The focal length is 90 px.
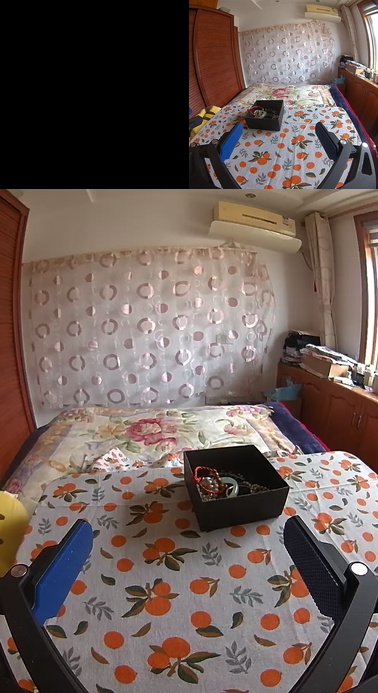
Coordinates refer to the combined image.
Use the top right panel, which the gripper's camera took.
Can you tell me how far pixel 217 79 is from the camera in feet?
2.874

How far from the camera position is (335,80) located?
1.582 meters

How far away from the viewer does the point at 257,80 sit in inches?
91.00

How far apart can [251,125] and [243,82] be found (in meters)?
2.283

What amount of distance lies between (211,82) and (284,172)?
3.589 feet

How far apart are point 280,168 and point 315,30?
2.314m

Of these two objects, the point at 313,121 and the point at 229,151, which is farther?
the point at 313,121

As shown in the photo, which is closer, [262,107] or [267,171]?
[267,171]

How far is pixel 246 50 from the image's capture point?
1.997 meters

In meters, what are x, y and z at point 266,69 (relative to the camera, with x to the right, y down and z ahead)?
(-0.421, -0.626, 2.170)

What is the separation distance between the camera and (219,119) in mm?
356

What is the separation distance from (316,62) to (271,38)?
1208 mm

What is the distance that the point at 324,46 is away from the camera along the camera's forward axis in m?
1.705

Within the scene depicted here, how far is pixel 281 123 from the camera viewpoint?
31.1 cm

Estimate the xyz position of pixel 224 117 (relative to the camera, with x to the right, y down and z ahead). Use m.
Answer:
(-0.301, 0.115, 0.373)

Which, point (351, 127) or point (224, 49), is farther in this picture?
point (224, 49)

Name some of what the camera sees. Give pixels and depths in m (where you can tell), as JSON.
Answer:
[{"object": "orange-print tablecloth", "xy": [279, 152], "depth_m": 0.215}, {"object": "pale green bangle", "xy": [263, 115]}, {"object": "black open box", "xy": [263, 123], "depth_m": 0.285}, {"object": "red cord bracelet", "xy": [253, 109]}, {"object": "yellow plush toy", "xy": [205, 114], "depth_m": 0.480}, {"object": "floral blanket", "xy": [291, 93], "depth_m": 1.219}]

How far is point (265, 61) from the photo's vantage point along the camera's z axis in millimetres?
2082
